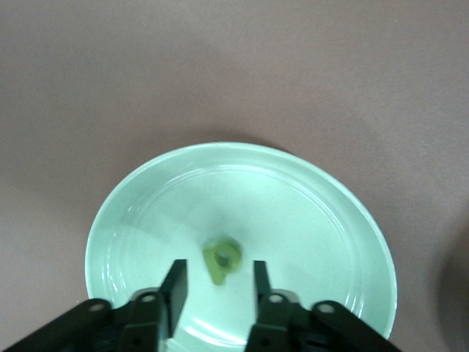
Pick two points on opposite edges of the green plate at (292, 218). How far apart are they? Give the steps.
Actual size ≈ 18.1 cm
Opposite edges: (86, 259), (381, 232)
Size in pixels = √((381 − 86)² + (259 − 232)²) = 296 px
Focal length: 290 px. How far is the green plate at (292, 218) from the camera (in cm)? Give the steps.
Depth = focal length × actual size ÷ size in pixels = 290 × 18.1 ÷ 296 = 17.7 cm
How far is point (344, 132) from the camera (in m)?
0.168
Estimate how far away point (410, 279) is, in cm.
18.5
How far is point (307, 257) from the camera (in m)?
0.182
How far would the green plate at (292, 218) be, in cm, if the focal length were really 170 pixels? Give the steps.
Depth = focal length × actual size ÷ size in pixels = 170 × 18.1 ÷ 296 = 10.4 cm
